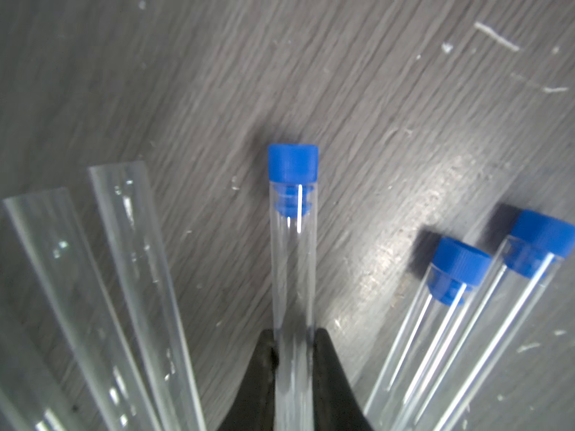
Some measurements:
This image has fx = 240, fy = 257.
What distance is point (352, 315) from the camera at? No need to be exact. approximately 10 cm
Which one is farther, camera-wise: point (505, 386) or point (92, 157)? point (505, 386)
From the camera's point of view, is point (487, 351) or point (546, 63) farther away? point (487, 351)
distance camera point (233, 216)
No need to be exact. approximately 9 cm
Can you tell how far point (479, 38) is from the camera? No need to be exact. approximately 8 cm
